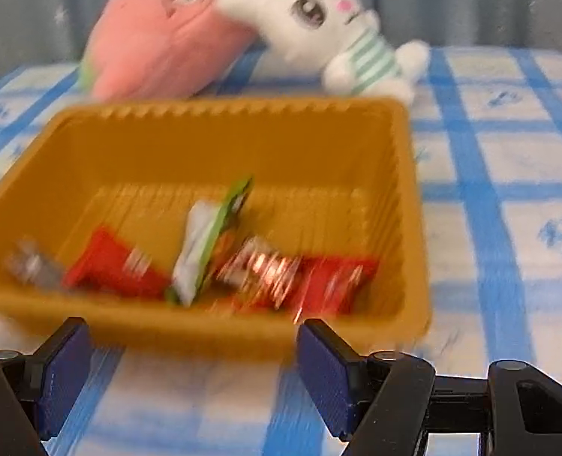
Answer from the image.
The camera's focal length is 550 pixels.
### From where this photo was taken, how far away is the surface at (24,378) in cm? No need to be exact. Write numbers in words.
nine centimetres

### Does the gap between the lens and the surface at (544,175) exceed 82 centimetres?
no

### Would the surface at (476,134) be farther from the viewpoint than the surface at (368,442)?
yes

